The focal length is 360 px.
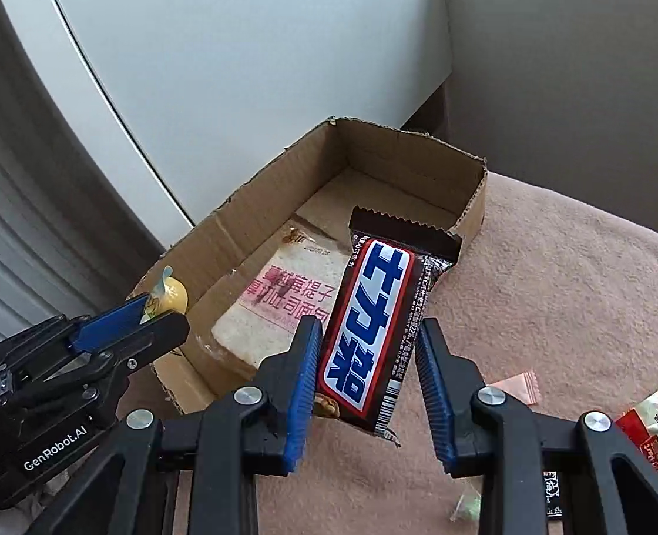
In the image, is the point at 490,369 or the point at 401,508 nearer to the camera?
the point at 401,508

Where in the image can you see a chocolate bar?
[376,327]

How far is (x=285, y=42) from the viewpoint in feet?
1.145

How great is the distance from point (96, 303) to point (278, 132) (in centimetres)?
34.0

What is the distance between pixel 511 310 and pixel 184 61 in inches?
13.58

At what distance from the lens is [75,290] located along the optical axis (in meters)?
0.397

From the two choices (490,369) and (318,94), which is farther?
(318,94)

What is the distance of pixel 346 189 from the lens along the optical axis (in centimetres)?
34.6

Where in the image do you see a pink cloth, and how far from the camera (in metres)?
(597, 274), 0.226 metres

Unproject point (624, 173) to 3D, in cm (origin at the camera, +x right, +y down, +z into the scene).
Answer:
(62.0, -18.5, 55.7)

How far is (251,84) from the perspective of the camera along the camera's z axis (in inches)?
13.54

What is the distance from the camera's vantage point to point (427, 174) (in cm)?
29.2

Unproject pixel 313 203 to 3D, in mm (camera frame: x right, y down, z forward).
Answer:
(-15, -62, 347)

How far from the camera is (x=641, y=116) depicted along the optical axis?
44.4cm

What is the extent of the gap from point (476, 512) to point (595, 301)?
172 mm

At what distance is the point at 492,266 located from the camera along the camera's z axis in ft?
0.853

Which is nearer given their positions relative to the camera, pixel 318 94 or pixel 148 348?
pixel 148 348

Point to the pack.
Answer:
(168, 296)

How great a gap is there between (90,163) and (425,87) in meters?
0.596

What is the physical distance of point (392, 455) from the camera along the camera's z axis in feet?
0.671
